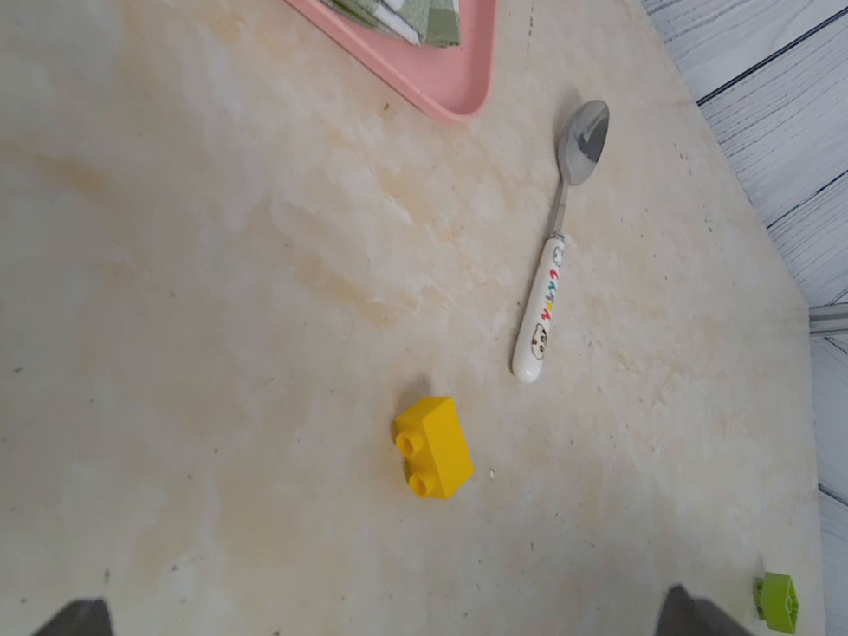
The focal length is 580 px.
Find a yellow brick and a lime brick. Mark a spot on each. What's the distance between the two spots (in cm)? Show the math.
Yellow brick: at (433, 448), depth ≈ 21.9 cm
Lime brick: at (778, 601), depth ≈ 49.0 cm
Offset in the image plane ≈ 37.0 cm
Depth offset = 49.0 - 21.9 = 27.1 cm
Total distance = √(offset in the image plane² + depth offset²) = √(37.0² + 27.1²) = 45.9 cm
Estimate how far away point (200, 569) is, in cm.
16.6
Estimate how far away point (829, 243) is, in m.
0.700
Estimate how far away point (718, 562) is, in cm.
45.1
